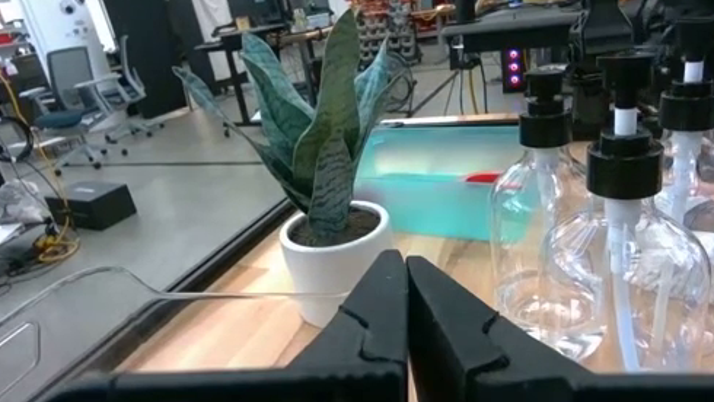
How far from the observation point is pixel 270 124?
0.389 m

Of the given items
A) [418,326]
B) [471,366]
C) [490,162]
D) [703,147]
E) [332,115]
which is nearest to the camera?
[471,366]

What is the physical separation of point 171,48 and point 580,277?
4.896 m

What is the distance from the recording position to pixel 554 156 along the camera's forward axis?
264 millimetres

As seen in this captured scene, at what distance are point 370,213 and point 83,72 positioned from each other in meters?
4.555

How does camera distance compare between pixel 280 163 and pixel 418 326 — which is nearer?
pixel 418 326

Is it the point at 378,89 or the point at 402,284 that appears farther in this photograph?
the point at 378,89

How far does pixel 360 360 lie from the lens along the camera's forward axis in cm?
6.1

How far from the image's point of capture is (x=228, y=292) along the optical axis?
0.535 meters

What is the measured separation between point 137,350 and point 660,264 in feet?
1.468

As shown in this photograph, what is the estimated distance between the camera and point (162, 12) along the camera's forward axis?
4.411 m

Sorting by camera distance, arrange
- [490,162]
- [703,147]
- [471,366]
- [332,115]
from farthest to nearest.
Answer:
[490,162], [332,115], [703,147], [471,366]

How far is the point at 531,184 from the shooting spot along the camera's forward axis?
26.8cm

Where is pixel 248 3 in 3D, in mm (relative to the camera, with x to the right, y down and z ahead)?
(-958, -1746, 4144)

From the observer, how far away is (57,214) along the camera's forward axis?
3.175 meters

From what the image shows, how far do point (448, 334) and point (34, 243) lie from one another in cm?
337.7

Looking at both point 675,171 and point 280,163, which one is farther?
point 280,163

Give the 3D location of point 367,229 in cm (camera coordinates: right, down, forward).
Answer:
(1.0, 2.5, 42.6)

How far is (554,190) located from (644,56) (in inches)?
3.23

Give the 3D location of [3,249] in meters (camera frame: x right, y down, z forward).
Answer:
(-2.083, 0.287, 2.805)

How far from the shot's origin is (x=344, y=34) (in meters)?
0.318

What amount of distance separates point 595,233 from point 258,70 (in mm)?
272

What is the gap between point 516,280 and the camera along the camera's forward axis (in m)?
0.282
